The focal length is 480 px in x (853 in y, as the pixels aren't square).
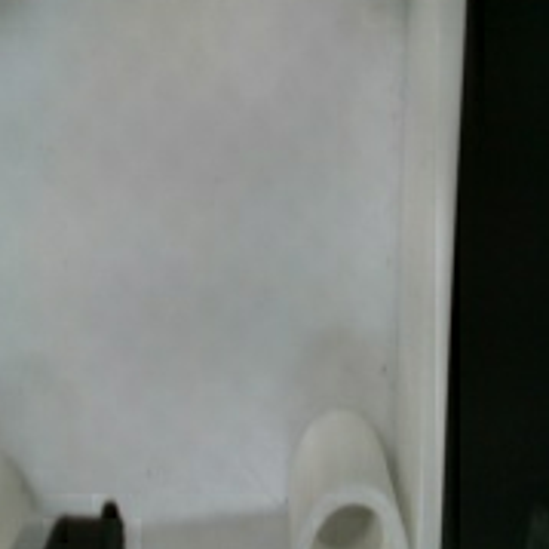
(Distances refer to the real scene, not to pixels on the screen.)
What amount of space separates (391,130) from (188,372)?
7.4 cm

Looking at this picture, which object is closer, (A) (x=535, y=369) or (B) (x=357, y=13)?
(B) (x=357, y=13)

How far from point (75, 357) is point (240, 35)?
0.074m

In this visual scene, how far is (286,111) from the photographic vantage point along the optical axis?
0.139 meters

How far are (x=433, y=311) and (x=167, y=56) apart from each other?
0.270 feet

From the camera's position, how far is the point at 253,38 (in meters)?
0.136

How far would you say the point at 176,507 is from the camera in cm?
15.9

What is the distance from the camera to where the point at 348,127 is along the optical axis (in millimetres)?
141

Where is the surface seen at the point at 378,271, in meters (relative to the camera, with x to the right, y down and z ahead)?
(0.032, -0.001, 0.148)

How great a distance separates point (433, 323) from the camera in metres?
0.126

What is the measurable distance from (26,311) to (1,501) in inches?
1.28

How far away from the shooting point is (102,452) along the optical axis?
0.155 meters

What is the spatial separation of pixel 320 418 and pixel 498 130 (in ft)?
0.241

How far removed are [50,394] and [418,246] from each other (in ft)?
0.369

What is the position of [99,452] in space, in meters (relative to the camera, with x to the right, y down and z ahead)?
(-0.055, 0.032, 0.155)

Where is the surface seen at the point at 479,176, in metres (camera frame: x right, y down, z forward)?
(0.063, -0.017, 0.146)

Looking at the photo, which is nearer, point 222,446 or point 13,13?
point 13,13

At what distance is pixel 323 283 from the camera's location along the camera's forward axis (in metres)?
0.148

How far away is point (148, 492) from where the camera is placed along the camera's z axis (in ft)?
0.517

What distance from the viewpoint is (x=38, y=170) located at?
0.459 feet
